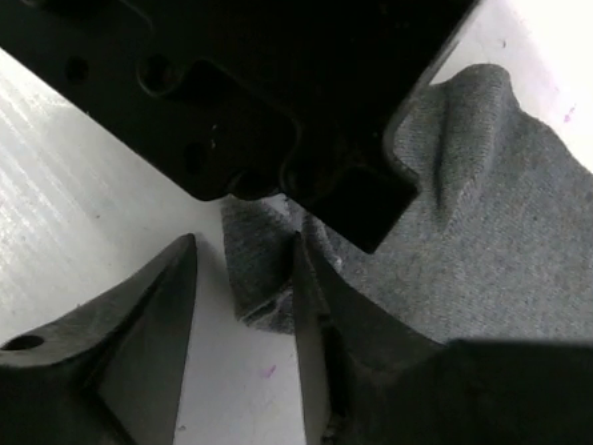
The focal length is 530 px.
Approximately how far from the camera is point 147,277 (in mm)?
108

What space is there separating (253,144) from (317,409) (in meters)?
0.043

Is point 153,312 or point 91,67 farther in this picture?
point 153,312

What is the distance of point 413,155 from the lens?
0.170m

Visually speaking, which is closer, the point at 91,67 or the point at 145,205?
the point at 91,67

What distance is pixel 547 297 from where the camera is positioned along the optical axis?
0.186 metres

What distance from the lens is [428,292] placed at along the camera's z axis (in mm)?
172

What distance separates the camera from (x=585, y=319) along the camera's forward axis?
191 mm

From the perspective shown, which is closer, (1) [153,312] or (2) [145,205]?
(1) [153,312]

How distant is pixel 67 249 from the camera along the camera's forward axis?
0.142 meters

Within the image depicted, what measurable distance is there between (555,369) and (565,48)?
196 mm

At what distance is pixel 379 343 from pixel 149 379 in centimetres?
4.0

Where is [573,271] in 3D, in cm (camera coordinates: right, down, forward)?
(9.6, 1.7, 19.0)

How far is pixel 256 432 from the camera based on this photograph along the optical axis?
0.523ft

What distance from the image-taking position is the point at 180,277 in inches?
4.66

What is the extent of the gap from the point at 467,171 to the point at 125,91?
12.9 centimetres

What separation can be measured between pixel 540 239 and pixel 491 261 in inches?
0.86

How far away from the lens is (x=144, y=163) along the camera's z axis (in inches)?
5.86

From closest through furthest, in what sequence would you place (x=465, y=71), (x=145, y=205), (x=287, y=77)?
(x=287, y=77)
(x=145, y=205)
(x=465, y=71)

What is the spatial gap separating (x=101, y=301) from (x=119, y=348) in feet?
0.079

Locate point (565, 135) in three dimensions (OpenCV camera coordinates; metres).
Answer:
(0.098, -0.032, 0.195)

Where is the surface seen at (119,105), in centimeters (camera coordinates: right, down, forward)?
(-2.2, -1.5, 6.4)

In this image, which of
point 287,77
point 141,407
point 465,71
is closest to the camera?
point 287,77
